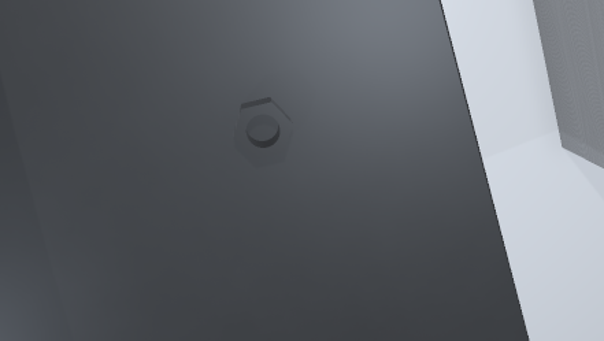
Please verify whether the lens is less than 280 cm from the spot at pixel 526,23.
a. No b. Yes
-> b
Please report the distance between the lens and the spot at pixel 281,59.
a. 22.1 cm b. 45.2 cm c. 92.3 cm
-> b
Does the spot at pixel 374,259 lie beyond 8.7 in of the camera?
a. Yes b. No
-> a
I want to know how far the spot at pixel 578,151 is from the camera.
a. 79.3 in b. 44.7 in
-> b
